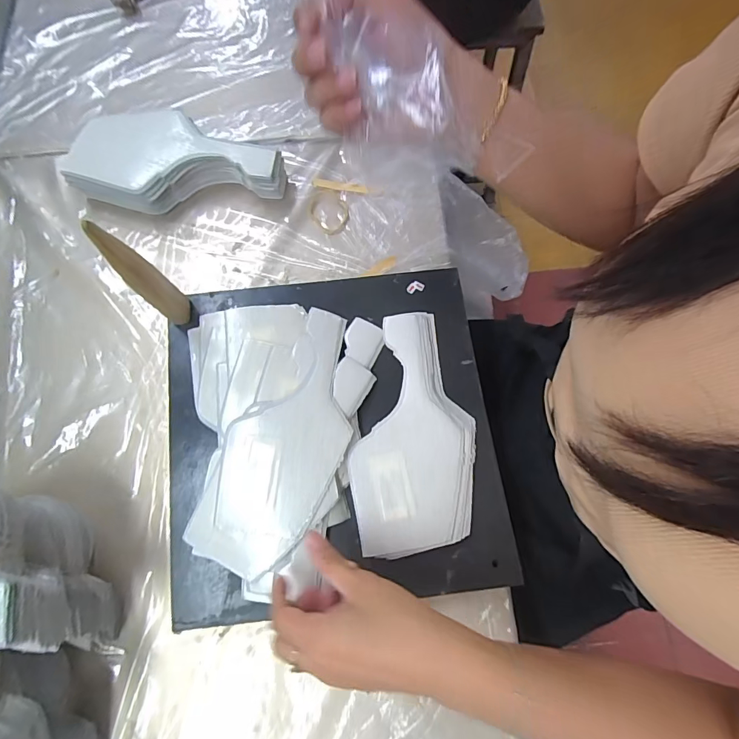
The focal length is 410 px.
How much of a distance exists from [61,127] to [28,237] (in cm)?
14.8

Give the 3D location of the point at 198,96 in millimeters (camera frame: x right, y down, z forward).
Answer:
(-201, -321, 486)

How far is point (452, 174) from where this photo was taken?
490mm

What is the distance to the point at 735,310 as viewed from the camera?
0.183 m

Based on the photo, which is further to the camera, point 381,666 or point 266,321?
point 266,321

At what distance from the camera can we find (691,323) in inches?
7.83

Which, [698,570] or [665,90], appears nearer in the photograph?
[698,570]

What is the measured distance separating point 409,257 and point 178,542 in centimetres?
35.8

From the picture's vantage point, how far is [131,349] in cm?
42.7

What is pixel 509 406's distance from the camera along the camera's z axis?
44.7 cm

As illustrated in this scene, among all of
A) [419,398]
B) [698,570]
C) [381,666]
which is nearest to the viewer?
[698,570]

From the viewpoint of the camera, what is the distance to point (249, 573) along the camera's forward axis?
0.342 m

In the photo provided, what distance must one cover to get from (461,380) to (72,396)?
384 millimetres

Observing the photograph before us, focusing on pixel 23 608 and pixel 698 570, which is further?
pixel 23 608

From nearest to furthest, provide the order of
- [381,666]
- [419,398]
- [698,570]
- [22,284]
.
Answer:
[698,570] < [381,666] < [419,398] < [22,284]

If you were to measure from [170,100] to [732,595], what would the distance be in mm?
663

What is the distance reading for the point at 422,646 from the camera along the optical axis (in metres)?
0.255

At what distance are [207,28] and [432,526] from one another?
664 mm

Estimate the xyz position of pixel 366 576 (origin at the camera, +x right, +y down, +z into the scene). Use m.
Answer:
(-0.002, 0.145, 0.288)

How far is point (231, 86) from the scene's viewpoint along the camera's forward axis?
0.499 metres

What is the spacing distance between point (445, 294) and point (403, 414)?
13.6cm

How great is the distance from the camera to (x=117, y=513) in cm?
38.4

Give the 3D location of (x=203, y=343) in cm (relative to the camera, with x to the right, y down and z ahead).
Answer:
(-16.2, -2.5, 40.2)
